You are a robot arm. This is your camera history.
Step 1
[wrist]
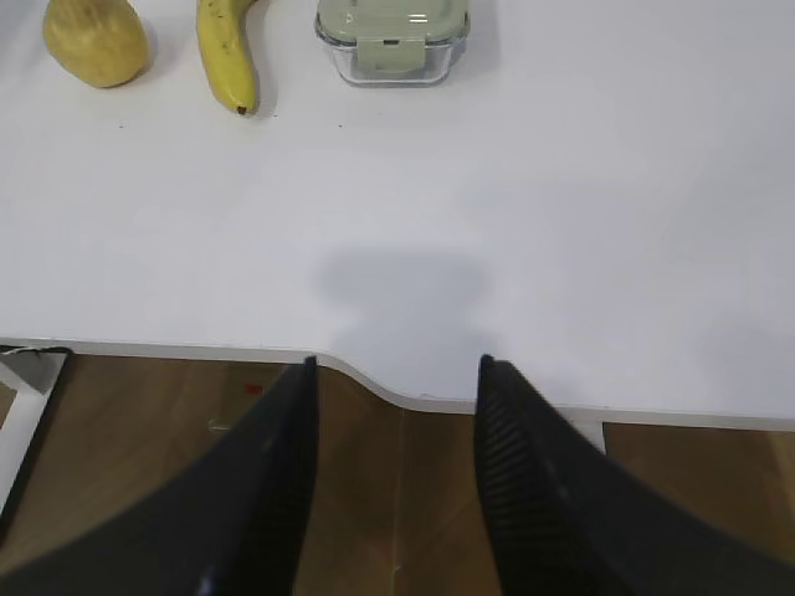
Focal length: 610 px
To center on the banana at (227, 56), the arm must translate left.
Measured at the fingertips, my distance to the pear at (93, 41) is 41.6 centimeters.
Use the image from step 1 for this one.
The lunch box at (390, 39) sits 33.7 centimeters from the gripper's fingertips.
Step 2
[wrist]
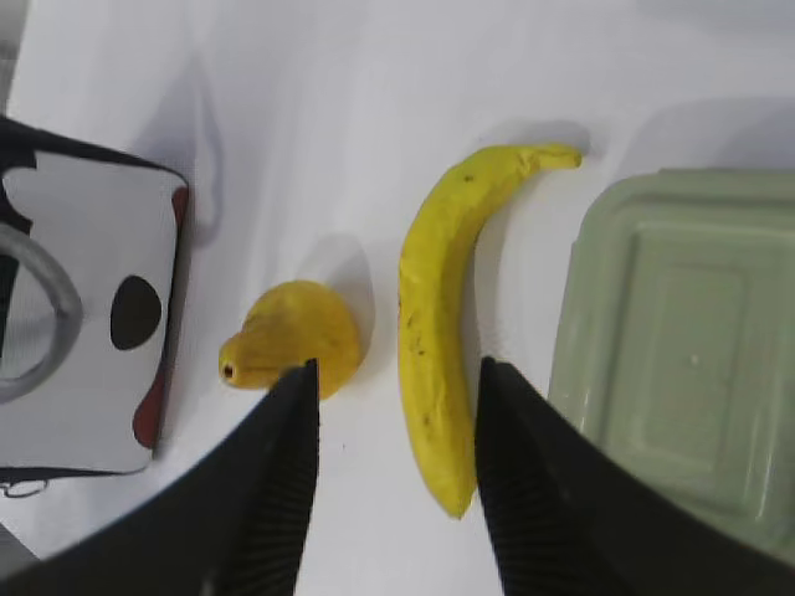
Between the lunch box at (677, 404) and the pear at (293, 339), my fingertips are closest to the lunch box.
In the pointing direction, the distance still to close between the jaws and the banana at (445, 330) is 18.0 centimeters.
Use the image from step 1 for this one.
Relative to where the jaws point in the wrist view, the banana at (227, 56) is 3.5 centimeters up.
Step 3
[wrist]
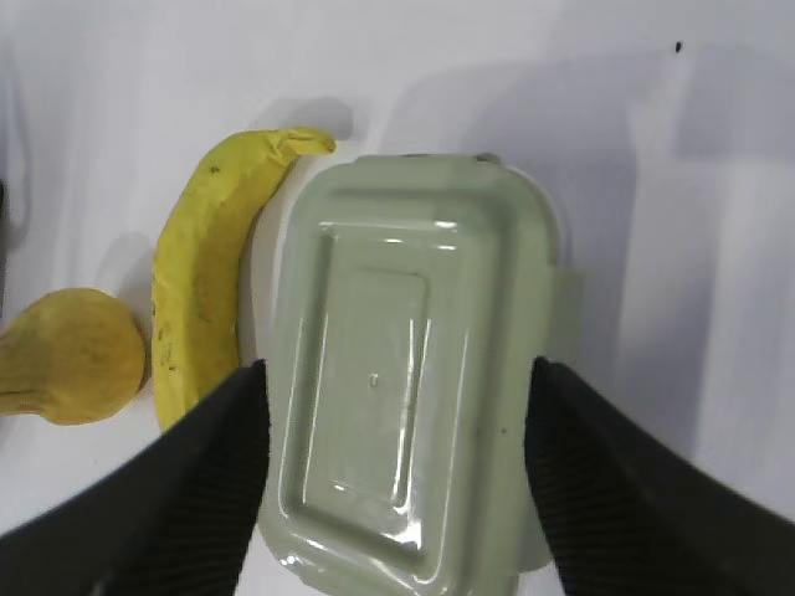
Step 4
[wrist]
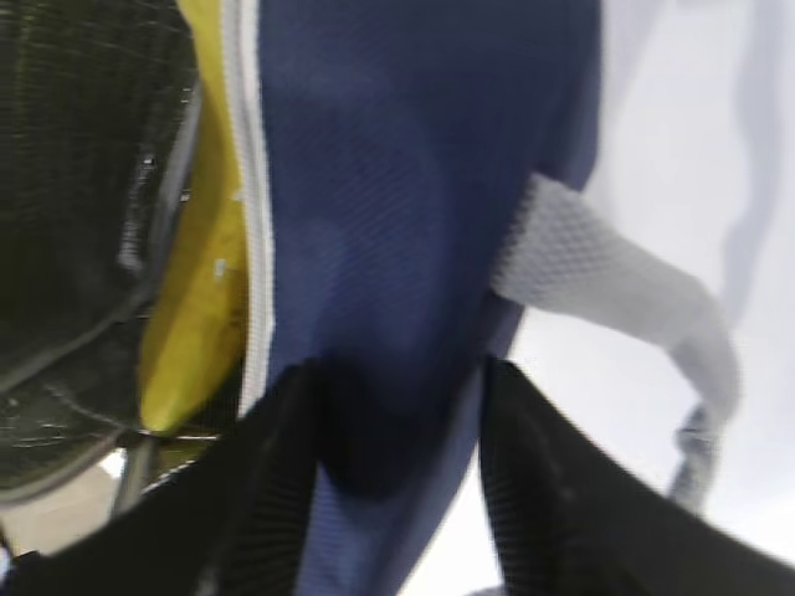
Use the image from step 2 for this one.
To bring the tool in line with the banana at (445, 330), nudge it right.
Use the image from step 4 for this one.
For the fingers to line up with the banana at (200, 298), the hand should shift 7.7 centimeters to the left.
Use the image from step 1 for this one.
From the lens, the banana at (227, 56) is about 43.2 centimeters away.
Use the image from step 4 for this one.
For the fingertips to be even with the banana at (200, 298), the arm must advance 12.6 centimeters.
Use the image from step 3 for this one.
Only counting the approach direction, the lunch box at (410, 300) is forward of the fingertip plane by 6.3 centimeters.
